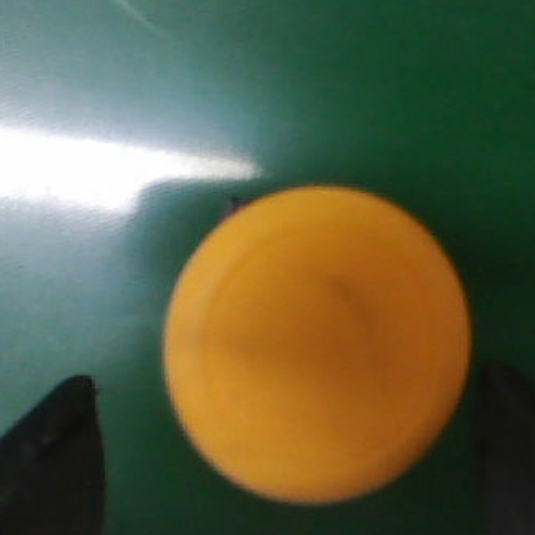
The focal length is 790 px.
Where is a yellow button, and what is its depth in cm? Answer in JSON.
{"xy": [318, 334], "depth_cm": 11.6}
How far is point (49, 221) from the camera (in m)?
0.169
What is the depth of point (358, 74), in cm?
17.4
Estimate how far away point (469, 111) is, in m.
0.176
